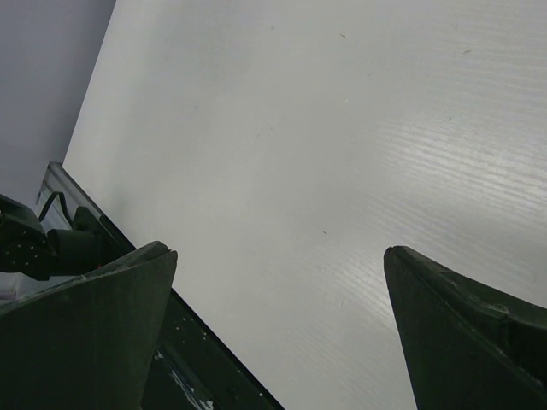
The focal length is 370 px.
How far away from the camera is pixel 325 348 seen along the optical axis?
0.936ft

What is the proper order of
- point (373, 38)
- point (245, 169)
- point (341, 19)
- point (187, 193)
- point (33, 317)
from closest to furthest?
point (33, 317), point (373, 38), point (341, 19), point (245, 169), point (187, 193)

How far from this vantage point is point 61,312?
3.10 inches

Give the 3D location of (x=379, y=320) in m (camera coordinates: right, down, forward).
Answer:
(0.075, 0.083, 0.260)

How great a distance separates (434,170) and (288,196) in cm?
12.7

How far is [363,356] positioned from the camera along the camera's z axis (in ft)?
0.868

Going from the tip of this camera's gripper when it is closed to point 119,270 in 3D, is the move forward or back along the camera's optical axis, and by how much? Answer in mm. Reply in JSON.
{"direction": "back", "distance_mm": 43}

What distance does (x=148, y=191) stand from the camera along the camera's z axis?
1.583 ft

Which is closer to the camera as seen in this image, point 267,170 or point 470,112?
point 470,112

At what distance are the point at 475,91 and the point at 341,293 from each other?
17.1 cm

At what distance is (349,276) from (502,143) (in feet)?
0.452

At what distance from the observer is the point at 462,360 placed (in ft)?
0.275

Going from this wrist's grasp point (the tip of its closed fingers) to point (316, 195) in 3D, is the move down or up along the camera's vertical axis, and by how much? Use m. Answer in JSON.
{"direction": "up", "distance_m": 0.026}

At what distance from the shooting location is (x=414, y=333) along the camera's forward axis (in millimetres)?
114

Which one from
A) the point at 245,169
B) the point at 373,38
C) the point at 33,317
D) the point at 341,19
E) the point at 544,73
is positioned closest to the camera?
the point at 33,317

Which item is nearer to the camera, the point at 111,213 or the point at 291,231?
the point at 291,231

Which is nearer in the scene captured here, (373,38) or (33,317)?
(33,317)

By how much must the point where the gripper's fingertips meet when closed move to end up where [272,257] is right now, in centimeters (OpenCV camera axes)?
(-0.3, 3.0, 18.4)

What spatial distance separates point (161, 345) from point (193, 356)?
2.22 inches

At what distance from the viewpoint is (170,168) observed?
1.499 feet

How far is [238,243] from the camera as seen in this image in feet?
1.190

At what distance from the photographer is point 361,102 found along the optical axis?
0.295 m

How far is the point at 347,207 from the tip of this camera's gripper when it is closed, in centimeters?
15.3

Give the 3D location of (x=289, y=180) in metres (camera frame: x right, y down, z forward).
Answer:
(0.014, -0.022, 0.333)

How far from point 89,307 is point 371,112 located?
25.3 cm

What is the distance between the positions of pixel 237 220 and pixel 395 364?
0.193 metres

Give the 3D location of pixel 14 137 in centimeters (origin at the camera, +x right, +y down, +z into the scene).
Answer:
(-45.9, -12.0, 65.9)
